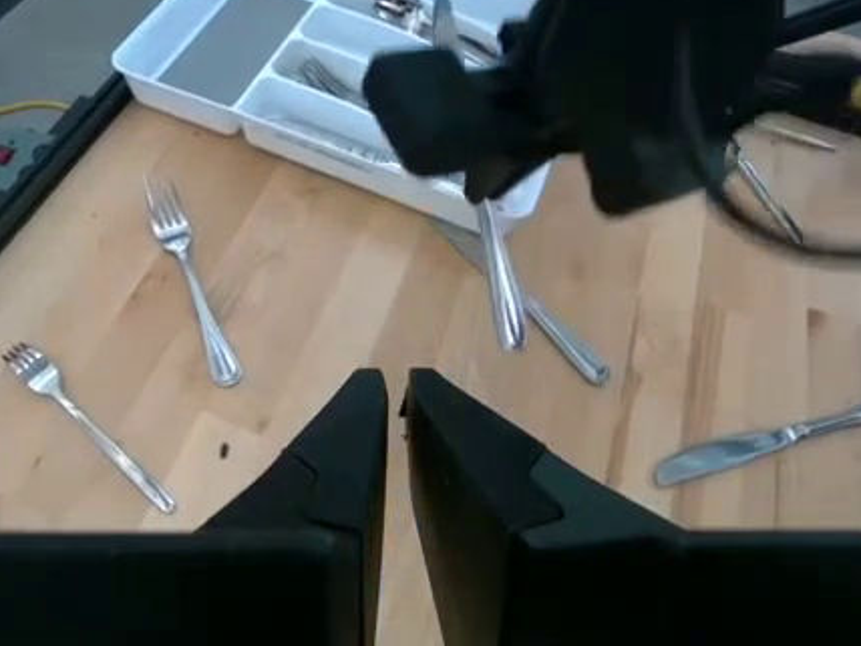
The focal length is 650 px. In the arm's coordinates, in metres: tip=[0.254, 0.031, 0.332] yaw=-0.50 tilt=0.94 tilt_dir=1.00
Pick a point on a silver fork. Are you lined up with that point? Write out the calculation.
Silver fork: at (35, 367)
Spot straight below the gripper: (303, 636)
Error right in the picture ≈ -0.198 m
Error up in the picture ≈ 0.166 m
Picture right, in the arm's axes = (cos(yaw), sin(yaw)) = (cos(-0.50), sin(-0.50)) = (0.878, -0.479)
Picture up, in the arm's axes = (-sin(yaw), cos(yaw)) = (0.479, 0.878)
Move = error right × picture right + error up × picture up = -0.198 × (0.878, -0.479) + 0.166 × (0.479, 0.878) = (-0.094, 0.241) m
Goal = tip + move = (0.254, 0.031) + (-0.094, 0.241) = (0.160, 0.272) m
Length of the move = √((-0.094)² + 0.241²) = 0.259 m
Lined up (within 0.02 m)? 0.259 ≥ 0.02, so no
